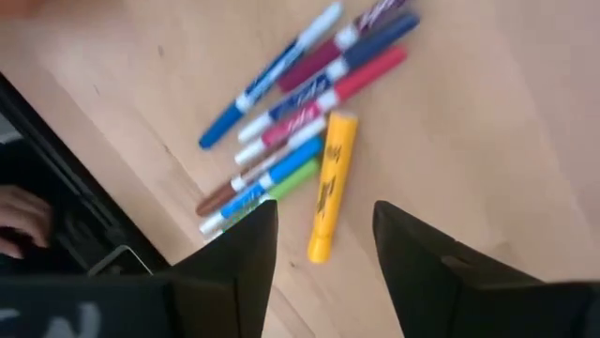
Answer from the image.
To open up space between the gripper and the fat yellow marker at (x=342, y=120), which way should the gripper move sideways? Answer: Left.
How must the fat yellow marker at (x=342, y=120) translate in the camera frame (left/right, up/down, forward/back) to arrive where the green marker at (x=282, y=189) is? Report lengths in centimeters. No need to be exact. Answer: Left: 4 cm, down: 5 cm and forward: 4 cm.
